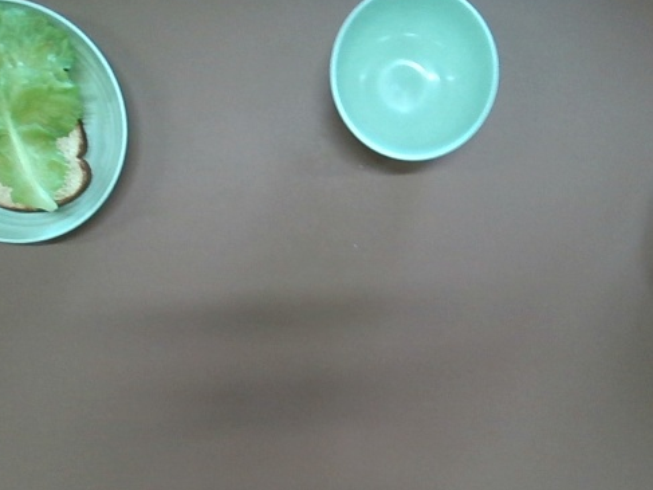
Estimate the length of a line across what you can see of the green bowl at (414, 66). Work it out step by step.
True size: about 13.6 cm
Edge pixels: (330, 71), (498, 71)
Size in pixels = 498 - 330 = 168 px
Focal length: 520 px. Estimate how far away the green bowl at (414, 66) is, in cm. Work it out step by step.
Depth = focal length * true size / size in pixels = 520 * 13.6 / 168 = 42.1 cm
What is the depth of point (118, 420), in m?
0.51
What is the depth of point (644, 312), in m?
0.51
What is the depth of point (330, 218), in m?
0.48
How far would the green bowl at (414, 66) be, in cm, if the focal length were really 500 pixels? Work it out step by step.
Depth = focal length * true size / size in pixels = 500 * 13.6 / 168 = 40.5 cm
